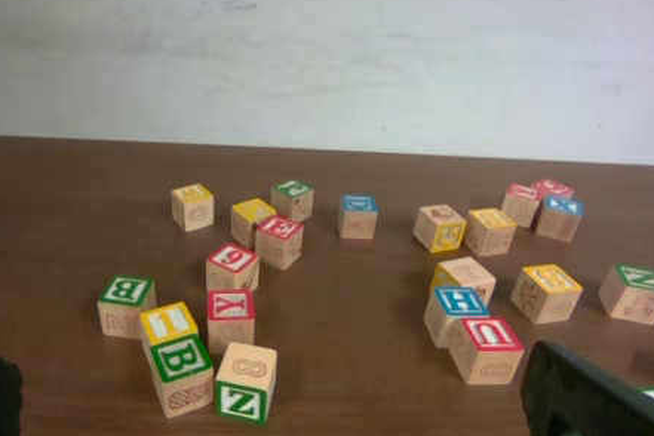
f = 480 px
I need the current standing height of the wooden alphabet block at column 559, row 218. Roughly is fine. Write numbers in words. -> Three centimetres.
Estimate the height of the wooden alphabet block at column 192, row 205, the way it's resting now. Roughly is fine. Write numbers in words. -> Three centimetres.
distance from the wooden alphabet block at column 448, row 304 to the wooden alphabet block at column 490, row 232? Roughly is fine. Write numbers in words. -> Twelve centimetres.
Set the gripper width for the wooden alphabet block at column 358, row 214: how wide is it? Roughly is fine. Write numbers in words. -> Three centimetres.
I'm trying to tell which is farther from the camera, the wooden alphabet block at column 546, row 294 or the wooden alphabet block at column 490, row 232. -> The wooden alphabet block at column 490, row 232.
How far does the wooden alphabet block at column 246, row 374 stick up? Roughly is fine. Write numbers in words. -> Three centimetres.
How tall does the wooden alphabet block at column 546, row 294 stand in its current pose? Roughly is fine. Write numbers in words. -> Three centimetres.
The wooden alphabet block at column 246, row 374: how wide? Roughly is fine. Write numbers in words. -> Three centimetres.
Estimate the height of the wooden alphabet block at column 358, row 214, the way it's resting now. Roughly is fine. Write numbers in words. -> Three centimetres.
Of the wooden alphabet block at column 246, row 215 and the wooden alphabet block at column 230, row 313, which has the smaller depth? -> The wooden alphabet block at column 230, row 313.
